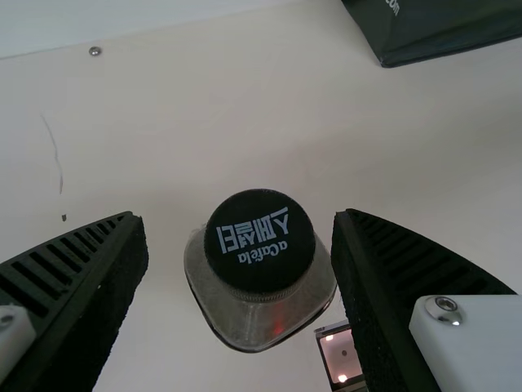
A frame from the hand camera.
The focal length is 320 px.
How distant is the bottle at pixel column 259, row 273 from the ribbed black cap at pixel column 259, row 240 (millimeters)? Answer: Roughly 11 millimeters.
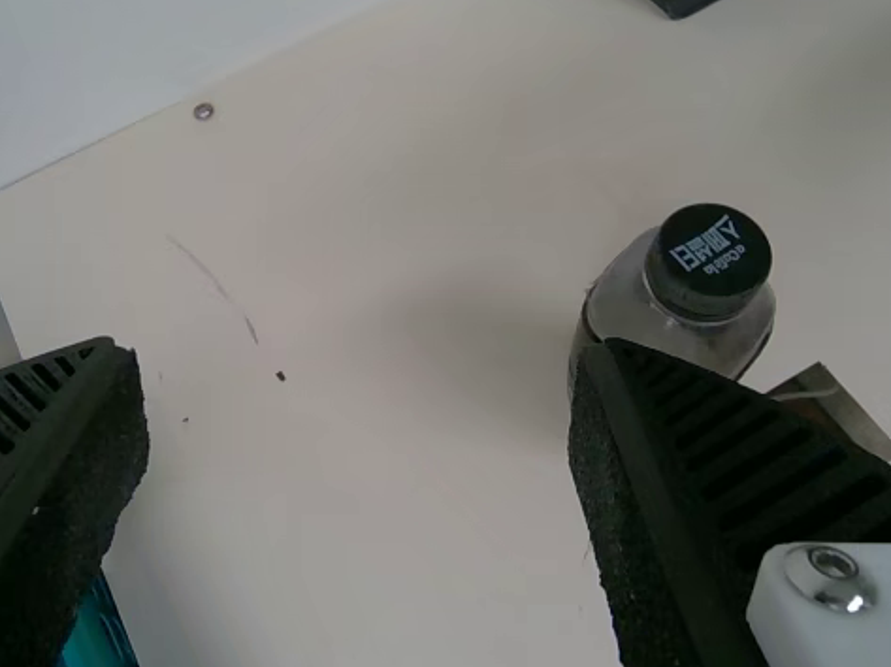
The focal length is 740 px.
How distant is the bottle at pixel column 684, row 292 from the ribbed black cap at pixel column 711, row 255 (millimeters)? Answer: Roughly 16 millimeters.
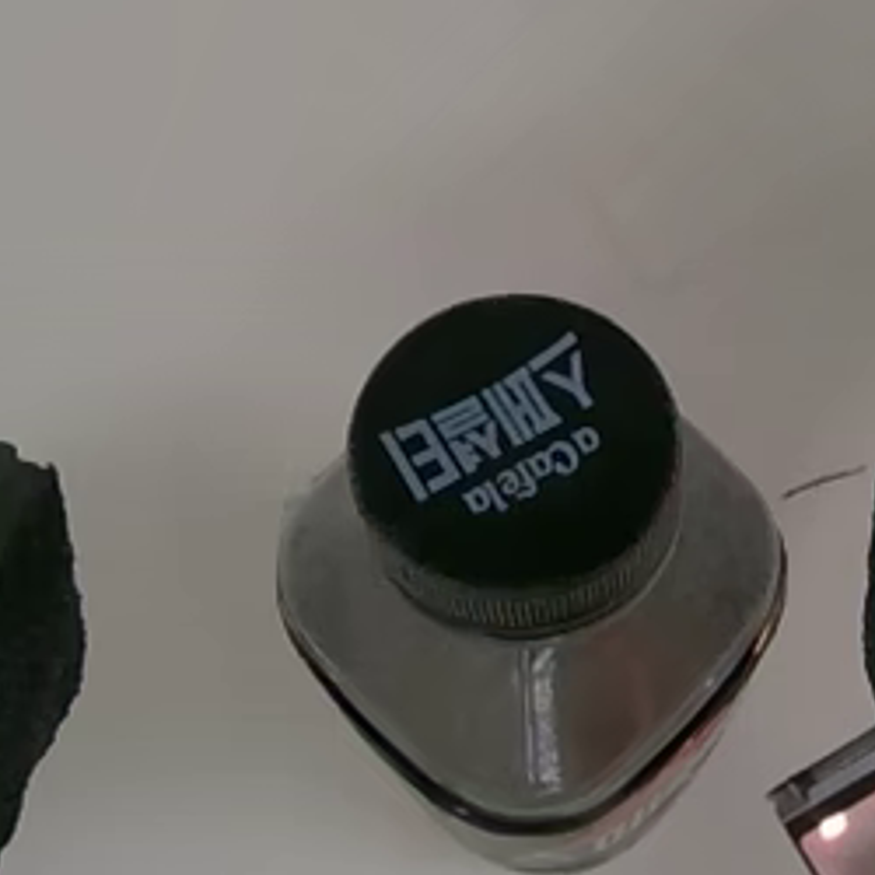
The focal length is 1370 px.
How distant is the ribbed black cap at pixel column 512, row 446 from the bottle at pixel column 530, row 579 (millimeters)? Answer: Roughly 16 millimeters.
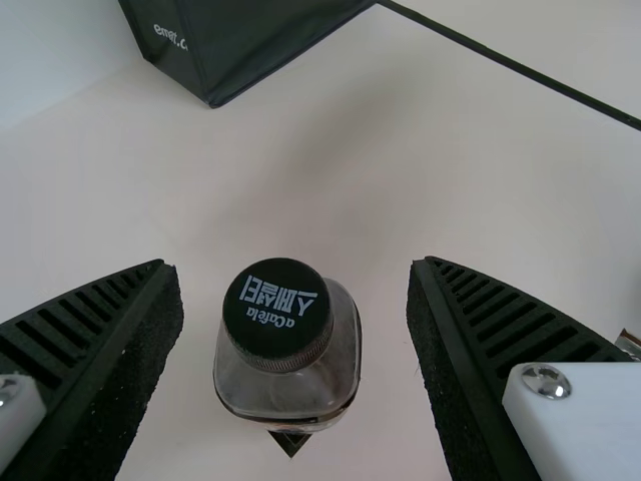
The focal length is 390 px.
How distant is the bottle at pixel column 287, row 346 from the cap at pixel column 276, row 313 (millimeters)? Answer: Roughly 12 millimeters.
